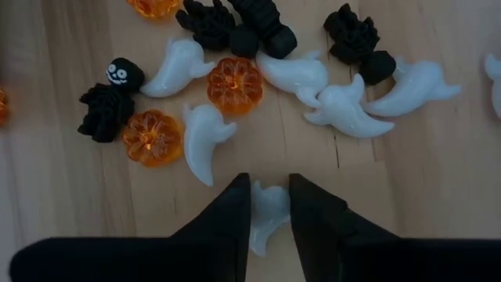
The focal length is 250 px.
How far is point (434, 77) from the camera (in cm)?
10.2
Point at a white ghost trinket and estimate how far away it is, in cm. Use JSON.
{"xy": [183, 67], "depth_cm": 10.0}
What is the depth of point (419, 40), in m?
0.110
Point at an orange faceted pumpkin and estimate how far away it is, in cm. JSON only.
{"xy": [236, 79], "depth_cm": 10.3}
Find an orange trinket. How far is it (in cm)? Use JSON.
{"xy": [155, 12], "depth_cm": 10.6}
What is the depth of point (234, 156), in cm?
10.9
